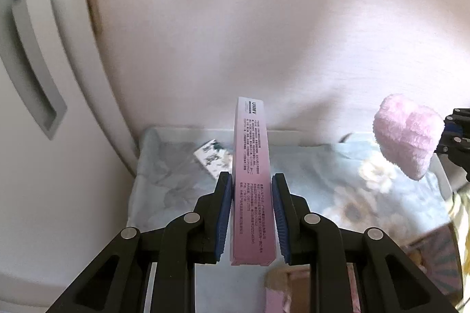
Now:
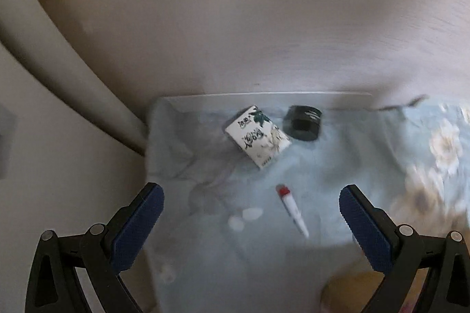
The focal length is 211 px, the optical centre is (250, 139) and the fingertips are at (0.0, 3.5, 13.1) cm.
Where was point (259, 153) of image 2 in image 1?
[215, 169]
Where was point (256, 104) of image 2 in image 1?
[216, 138]
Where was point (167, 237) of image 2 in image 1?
[145, 223]
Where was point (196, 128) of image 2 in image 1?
[173, 152]
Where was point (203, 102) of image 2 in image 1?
[180, 134]
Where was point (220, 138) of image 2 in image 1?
[190, 160]
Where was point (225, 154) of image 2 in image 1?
[192, 171]
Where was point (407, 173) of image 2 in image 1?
[336, 192]
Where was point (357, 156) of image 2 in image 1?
[289, 178]
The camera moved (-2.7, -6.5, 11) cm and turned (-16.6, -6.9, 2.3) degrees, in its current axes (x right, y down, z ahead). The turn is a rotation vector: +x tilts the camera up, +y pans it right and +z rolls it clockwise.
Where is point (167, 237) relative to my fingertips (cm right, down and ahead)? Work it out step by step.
Match in image 1: (145, 223)
Lens distortion: significant, but it mostly cancels in the depth
Corrected for the turn = (145, 223) rotated by (16.6, 6.9, -2.3) degrees = (183, 159)
Shift in y = 159 - 237 = -78 px
Pixels from centre = 159 - 139 = 20 px
Depth = (focal length * move down - pixels from centre * move ahead) / shift = (211 * (-6.5) - 20 * 11) / (-78) = (-1371.5 - 220) / (-78) = -1591.5 / (-78) = 20.4 cm
Right of the camera ~ -9.3 cm
Down from the camera ~ 11.0 cm
From the fingertips = (right, down, depth) - fingertips = (-9.3, 11.0, 20.4) - (0.0, 3.5, 13.1) = (-9.3, 7.5, 7.3) cm
If I closed now, would that point be between the fingertips? no
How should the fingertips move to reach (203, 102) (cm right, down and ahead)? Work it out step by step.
Match in image 1: (180, 134)
Lens distortion: too large to triangulate
Estimated depth ~ 26.9 cm
Right of the camera ~ -6.2 cm
Down from the camera ~ -4.9 cm
From the fingertips = (right, down, depth) - fingertips = (-6.2, -4.9, 26.9) - (0.0, 3.5, 13.1) = (-6.2, -8.4, 13.8) cm
If I closed now, would that point be between the fingertips? no
